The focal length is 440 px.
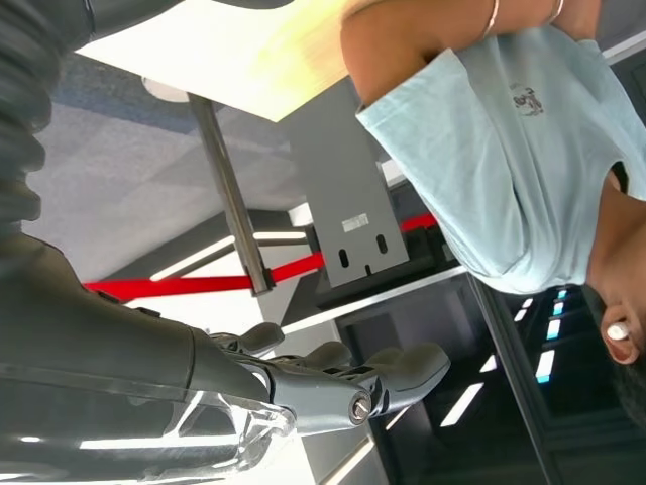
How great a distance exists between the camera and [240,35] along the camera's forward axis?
44.5cm

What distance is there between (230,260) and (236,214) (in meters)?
1.180

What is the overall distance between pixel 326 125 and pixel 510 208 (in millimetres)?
722

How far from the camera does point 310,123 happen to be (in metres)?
1.119

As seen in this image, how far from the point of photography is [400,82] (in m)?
0.421

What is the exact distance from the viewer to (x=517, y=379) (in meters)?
2.645

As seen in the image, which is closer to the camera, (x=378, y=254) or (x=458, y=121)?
(x=458, y=121)

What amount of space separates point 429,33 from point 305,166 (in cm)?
66.9

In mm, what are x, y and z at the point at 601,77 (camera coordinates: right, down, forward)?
(381, -226, 587)

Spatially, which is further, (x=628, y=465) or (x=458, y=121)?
(x=628, y=465)

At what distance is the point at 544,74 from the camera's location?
533 mm

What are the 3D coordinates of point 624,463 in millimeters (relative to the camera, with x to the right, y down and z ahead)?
(1758, 1288, 2466)

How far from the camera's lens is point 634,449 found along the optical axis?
8.063 feet

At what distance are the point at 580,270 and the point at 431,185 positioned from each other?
0.209 metres

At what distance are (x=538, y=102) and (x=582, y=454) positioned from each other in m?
2.832

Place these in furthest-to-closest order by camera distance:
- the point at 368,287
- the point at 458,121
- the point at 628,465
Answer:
1. the point at 628,465
2. the point at 368,287
3. the point at 458,121

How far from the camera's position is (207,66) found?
0.474m

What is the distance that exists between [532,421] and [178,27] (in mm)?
2949

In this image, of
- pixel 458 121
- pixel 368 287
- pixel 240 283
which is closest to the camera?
pixel 458 121

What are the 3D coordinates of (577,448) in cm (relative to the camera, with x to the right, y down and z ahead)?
(154.9, 124.9, 257.6)

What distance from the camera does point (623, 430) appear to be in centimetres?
249.5

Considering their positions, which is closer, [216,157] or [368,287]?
[368,287]

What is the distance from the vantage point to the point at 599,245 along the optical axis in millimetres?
473
